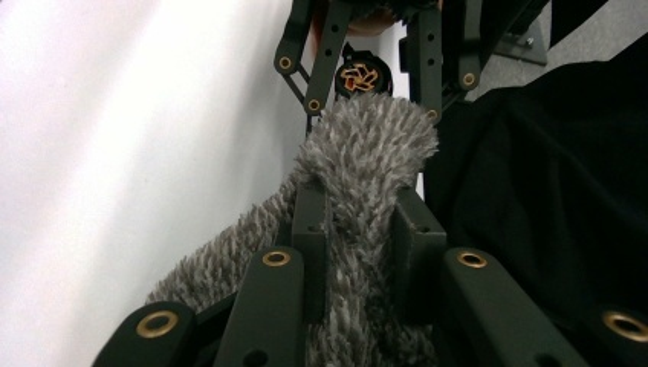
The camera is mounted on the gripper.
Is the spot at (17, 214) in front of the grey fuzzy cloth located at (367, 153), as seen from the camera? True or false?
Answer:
False.
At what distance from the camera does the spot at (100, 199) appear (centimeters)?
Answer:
17.6cm.
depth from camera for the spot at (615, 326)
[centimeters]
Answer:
5.6cm.
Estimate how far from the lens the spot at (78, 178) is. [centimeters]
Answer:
17.8cm.
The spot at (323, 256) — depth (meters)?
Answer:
0.077m.
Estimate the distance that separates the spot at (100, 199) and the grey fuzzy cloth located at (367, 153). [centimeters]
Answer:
15.7cm.
